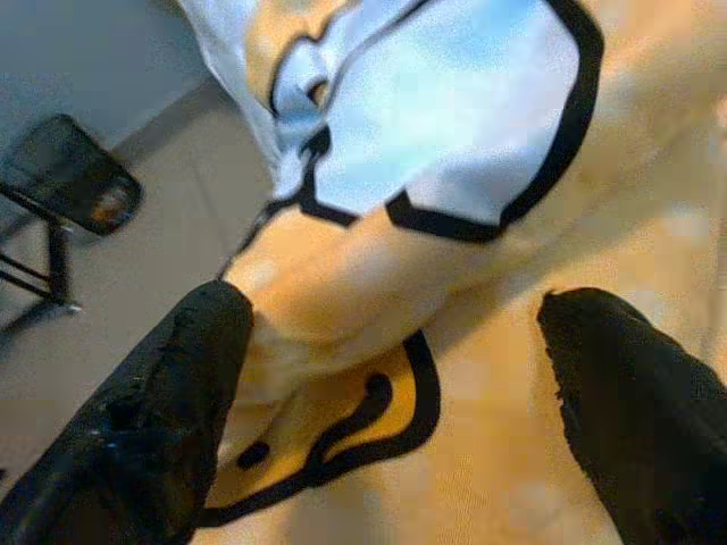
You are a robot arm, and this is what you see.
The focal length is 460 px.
How far would I have to move to get from the point at (379, 235) to the blanket at (375, 285) in a straight line? Tell me briefly.
The distance is about 1.1 cm.

Camera-to-blanket at (375, 285) range? Tell me briefly.
Estimated at 10.3 cm.

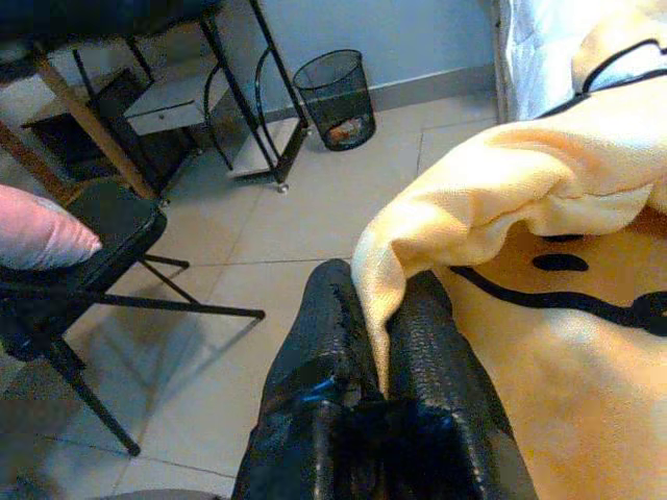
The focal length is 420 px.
How far would I have to move to get from the point at (542, 425) to the cloth at (489, 199) in a straight line? Tell me briefly.
The distance is about 5.3 cm.

Camera-to-cloth at (489, 199) range? Tell me briefly.
Estimated at 7.3 cm.

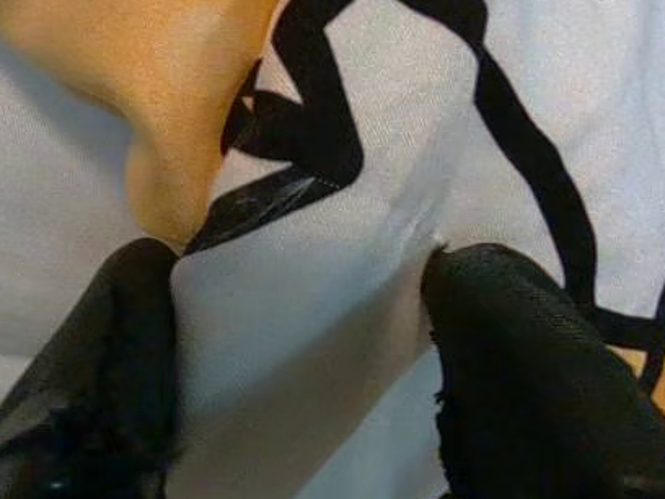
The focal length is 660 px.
How far would I have to move to get from the blanket at (390, 126) to the point at (354, 282) in a straight line? Tell me briefly.
The distance is about 2.0 cm.

Camera-to-blanket at (390, 126) range? Tell me briefly.
Estimated at 8.1 cm.

